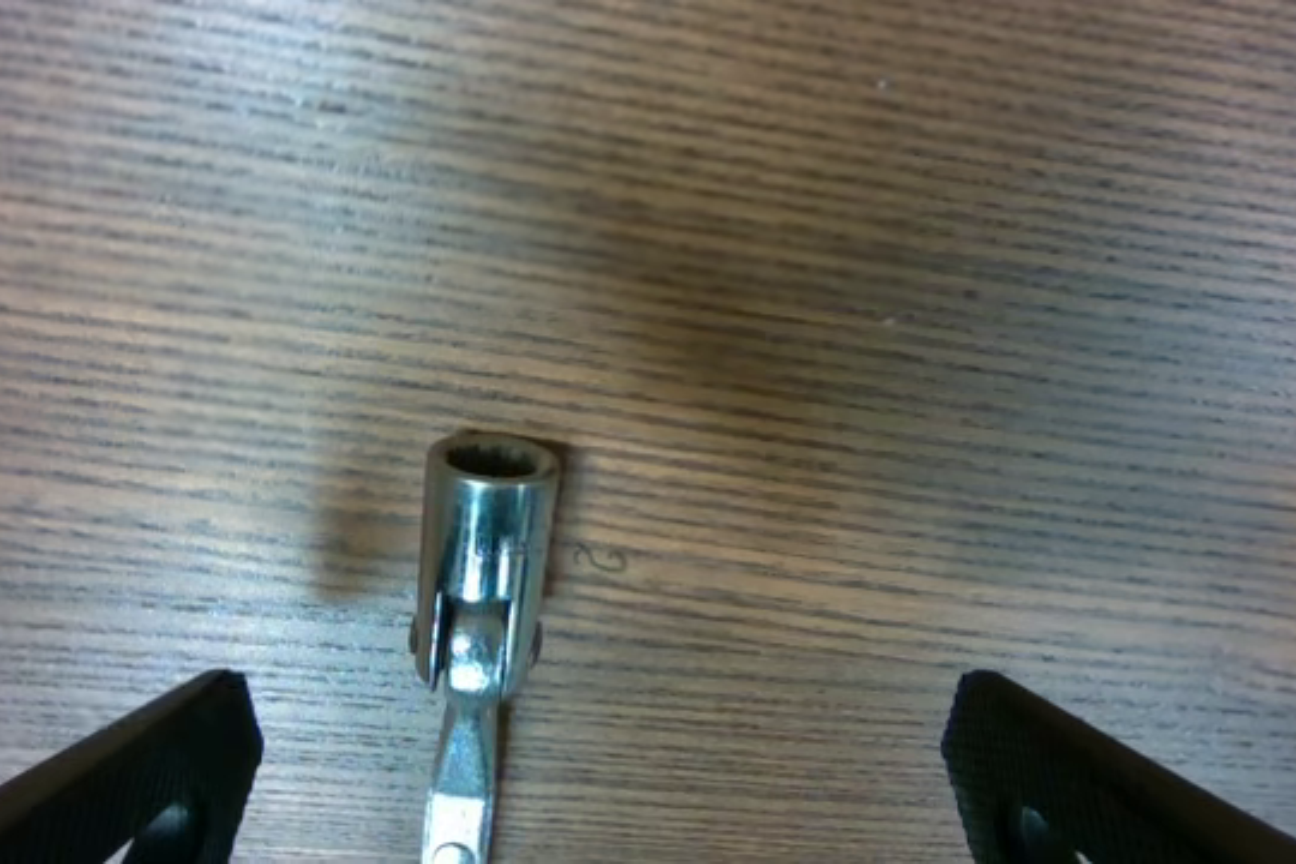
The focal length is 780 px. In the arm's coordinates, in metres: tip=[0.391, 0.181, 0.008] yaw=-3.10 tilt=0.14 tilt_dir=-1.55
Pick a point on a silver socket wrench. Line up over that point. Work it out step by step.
Silver socket wrench: pixel (481, 565)
Going straight down, the gripper lands at: (601, 618)
Offset right in the picture ≈ -0.014 m
Offset up in the picture ≈ 0.017 m
Picture right, in the arm's axes = (cos(yaw), sin(yaw)) = (cos(-3.10), sin(-3.10)) = (-0.999, -0.042)
Picture up, in the arm's axes = (-sin(yaw), cos(yaw)) = (0.042, -0.999)
Move = offset right × picture right + offset up × picture up = -0.014 × (-0.999, -0.042) + 0.017 × (0.042, -0.999) = (0.015, -0.016) m
New position = tip + move = (0.391, 0.181) + (0.015, -0.016) = (0.406, 0.165) m
Length of the move = √(0.015² + (-0.016)²) = 0.022 m
Lined up before moving (within 0.02 m)? 0.022 ≥ 0.02, so no
